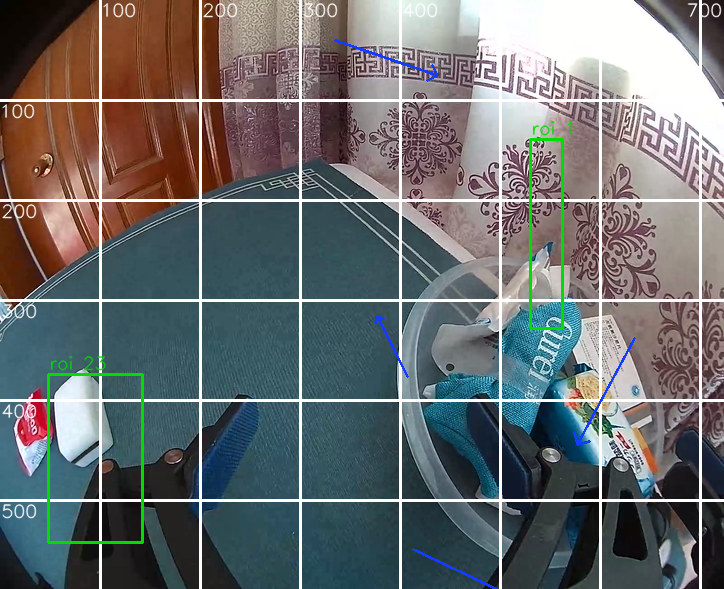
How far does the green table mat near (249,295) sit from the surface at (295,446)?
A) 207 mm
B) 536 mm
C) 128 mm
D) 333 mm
C
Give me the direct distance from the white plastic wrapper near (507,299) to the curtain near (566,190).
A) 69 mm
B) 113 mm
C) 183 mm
C
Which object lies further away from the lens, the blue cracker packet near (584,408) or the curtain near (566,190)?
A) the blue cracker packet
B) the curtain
B
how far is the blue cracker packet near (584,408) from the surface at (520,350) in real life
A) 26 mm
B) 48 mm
B
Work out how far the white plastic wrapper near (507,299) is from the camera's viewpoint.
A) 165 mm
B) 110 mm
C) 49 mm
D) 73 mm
A
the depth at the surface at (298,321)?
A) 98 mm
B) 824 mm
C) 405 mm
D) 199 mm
D
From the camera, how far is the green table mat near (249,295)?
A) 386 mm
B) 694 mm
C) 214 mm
C
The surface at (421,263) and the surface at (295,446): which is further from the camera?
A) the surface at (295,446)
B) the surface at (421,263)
B
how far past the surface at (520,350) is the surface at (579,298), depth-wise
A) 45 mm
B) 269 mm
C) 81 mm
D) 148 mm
C
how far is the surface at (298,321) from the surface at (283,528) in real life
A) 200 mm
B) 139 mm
B
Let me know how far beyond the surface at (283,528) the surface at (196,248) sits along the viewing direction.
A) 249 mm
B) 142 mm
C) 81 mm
B
